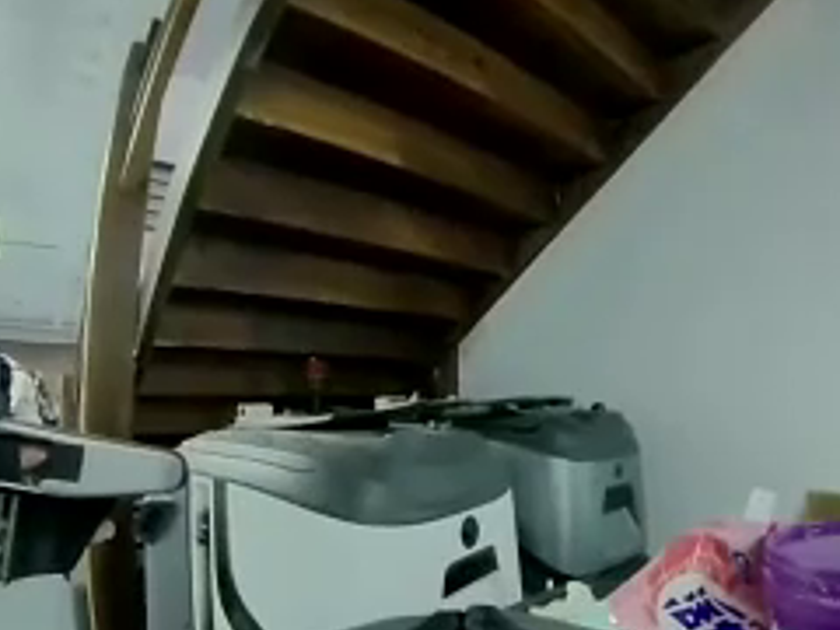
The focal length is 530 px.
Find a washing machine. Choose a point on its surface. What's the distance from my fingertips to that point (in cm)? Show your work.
Where the fingertips would meet: at (438, 607), depth ≈ 10.7 cm
Washing machine: at (362, 523), depth ≈ 70.0 cm
Ahead = object depth − fingertip depth = 70.0 − 10.7 = 59.3 cm
Right of the fingertips ≈ -14.3 cm
Down from the fingertips ≈ 17.2 cm
Distance = √(ahead² + right² + down²) = √(59.3² + (-14.3)² + 17.2²) = 63.4 cm
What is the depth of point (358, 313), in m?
1.992
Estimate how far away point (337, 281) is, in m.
1.710
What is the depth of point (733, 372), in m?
1.460
